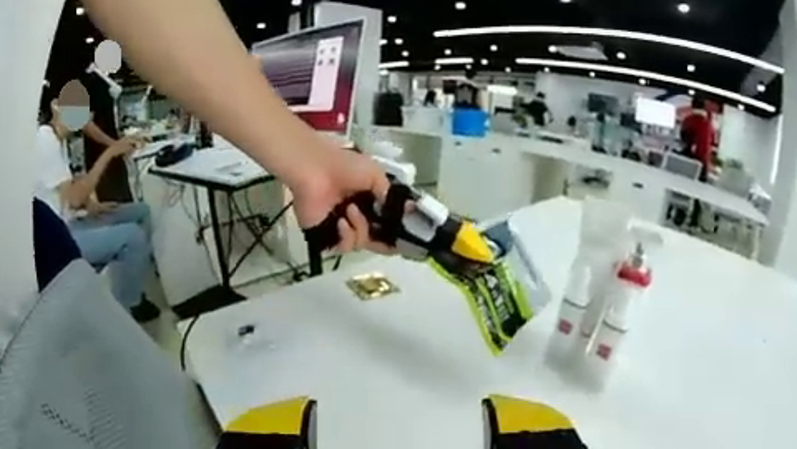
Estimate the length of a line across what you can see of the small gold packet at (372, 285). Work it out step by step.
True size ≈ 6.2 cm
Endpoints: (350, 290), (391, 282)
Size in the image = sqrt((391 - 350)^2 + (290 - 282)^2) = 42 px
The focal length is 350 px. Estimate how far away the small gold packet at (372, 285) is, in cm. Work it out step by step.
Distance from the camera = focal length * true size / size in the image = 350 * 6.2 / 42 = 51.7 cm
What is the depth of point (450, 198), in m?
3.131
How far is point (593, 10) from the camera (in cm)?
317.1
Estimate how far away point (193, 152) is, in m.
0.648
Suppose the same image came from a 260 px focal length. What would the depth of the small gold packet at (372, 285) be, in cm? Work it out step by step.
Distance from the camera = focal length * true size / size in the image = 260 * 6.2 / 42 = 38.4 cm
